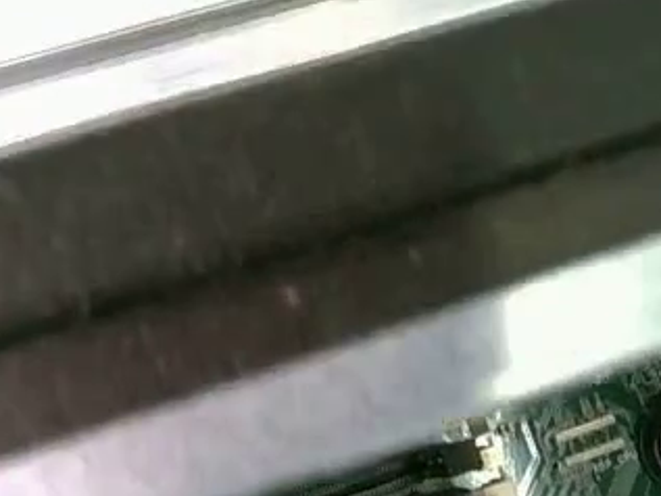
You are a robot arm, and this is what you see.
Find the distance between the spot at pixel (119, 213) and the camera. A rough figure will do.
Maybe 4 cm.

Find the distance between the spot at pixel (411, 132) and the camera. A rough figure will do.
Maybe 4 cm.

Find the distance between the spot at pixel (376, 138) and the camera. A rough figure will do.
Maybe 4 cm.

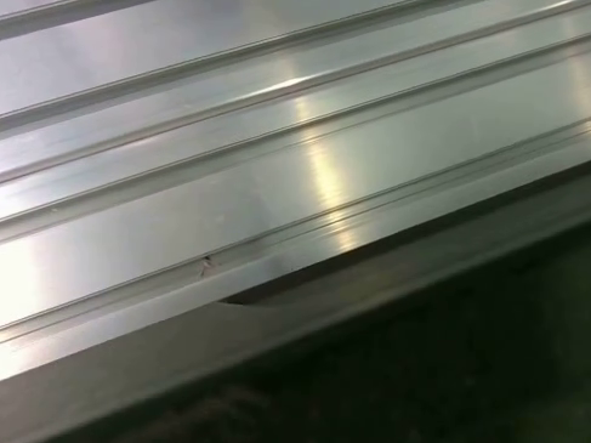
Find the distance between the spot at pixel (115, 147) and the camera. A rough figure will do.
Maybe 19 cm.

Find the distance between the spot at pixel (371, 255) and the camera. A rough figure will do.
Maybe 20 cm.

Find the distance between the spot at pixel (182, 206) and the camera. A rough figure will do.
Maybe 19 cm.

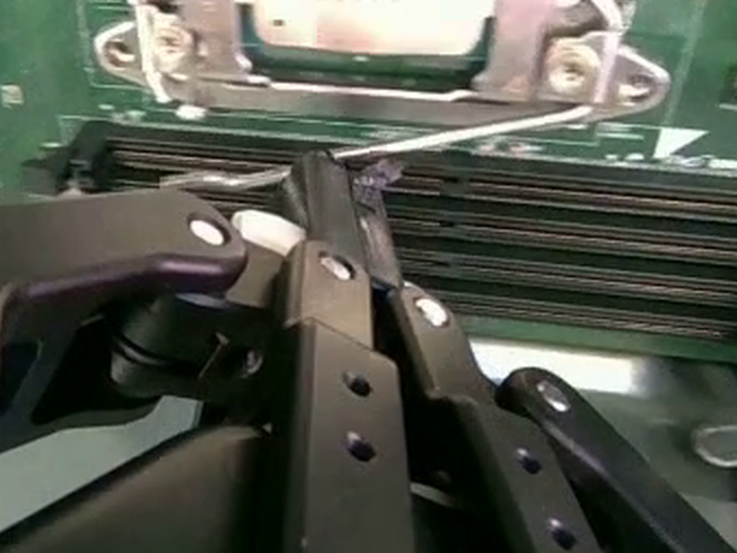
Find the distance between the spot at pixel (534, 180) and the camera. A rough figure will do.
Maybe 17 cm.

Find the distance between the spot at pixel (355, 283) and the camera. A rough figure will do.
Maybe 12 cm.

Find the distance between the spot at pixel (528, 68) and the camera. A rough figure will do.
Maybe 15 cm.

